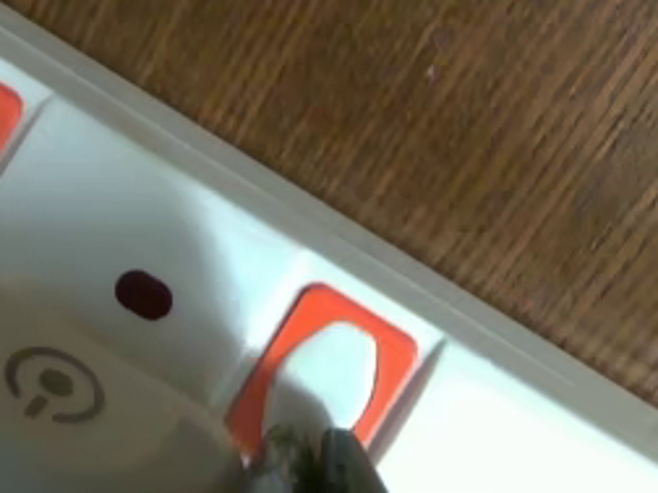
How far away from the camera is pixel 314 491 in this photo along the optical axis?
0.272 feet

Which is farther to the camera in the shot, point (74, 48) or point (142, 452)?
point (74, 48)

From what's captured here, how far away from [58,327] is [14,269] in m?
0.017

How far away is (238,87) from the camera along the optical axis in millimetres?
114

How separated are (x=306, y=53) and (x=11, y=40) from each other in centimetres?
3.7

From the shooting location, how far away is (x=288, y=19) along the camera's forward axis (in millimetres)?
109

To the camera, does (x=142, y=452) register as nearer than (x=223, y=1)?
Yes

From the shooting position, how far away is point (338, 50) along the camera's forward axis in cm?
11.0

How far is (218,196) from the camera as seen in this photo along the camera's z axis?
99 millimetres

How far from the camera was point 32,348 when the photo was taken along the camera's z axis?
0.270 feet

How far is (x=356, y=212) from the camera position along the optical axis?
118 mm

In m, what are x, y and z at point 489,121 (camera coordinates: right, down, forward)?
(0.021, -0.017, 0.111)

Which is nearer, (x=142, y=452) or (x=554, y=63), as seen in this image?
(x=142, y=452)

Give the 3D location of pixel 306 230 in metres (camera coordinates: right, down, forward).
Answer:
(-0.003, -0.002, 0.104)

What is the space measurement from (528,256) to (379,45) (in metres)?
0.035

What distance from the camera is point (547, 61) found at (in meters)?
0.108

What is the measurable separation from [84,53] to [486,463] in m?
0.075

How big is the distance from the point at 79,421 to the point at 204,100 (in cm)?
5.2

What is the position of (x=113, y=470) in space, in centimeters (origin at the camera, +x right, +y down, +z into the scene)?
(-1.9, 2.0, 7.7)

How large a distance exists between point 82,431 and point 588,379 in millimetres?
67

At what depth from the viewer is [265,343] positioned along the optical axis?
100mm
